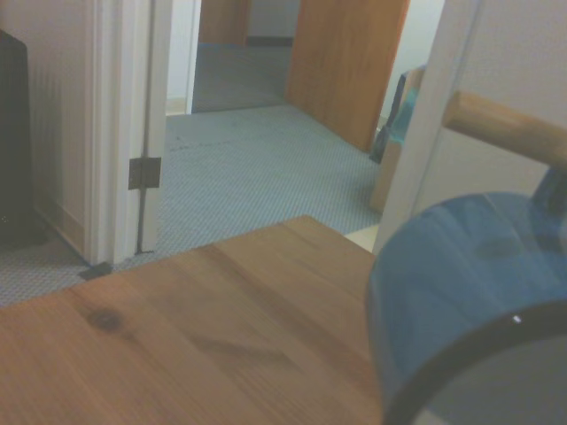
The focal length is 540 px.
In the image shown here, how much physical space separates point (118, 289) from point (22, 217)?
1.488 m

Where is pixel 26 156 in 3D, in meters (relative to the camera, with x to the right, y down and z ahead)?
(-0.759, -0.183, 1.633)

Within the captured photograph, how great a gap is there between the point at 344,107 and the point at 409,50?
1.809 feet

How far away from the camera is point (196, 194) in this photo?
2.368 metres

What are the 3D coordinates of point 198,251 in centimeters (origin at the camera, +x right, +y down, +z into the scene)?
(-7.2, 3.0, 47.4)

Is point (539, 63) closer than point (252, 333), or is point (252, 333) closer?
point (252, 333)

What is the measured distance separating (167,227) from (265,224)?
0.401 metres

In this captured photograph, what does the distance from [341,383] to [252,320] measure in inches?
3.20

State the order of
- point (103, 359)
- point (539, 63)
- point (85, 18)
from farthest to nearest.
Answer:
point (85, 18) → point (539, 63) → point (103, 359)

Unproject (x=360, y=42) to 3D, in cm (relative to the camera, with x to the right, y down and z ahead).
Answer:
(47.3, -105.9, 330.5)

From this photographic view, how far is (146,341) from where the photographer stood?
0.366 metres

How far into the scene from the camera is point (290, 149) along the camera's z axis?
10.163 ft

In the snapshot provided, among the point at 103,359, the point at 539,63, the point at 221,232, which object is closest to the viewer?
the point at 103,359

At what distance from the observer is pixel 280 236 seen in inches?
20.65

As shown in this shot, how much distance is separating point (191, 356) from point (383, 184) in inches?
89.51

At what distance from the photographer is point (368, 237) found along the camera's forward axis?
7.284 ft

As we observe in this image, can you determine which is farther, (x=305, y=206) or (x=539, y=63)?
(x=305, y=206)

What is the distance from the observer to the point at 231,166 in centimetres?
271.2

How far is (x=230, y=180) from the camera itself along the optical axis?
256.9 cm

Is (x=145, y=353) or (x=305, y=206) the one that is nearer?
(x=145, y=353)

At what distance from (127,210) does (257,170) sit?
1.083 metres

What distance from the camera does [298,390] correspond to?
352mm

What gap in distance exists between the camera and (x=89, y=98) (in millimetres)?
1535
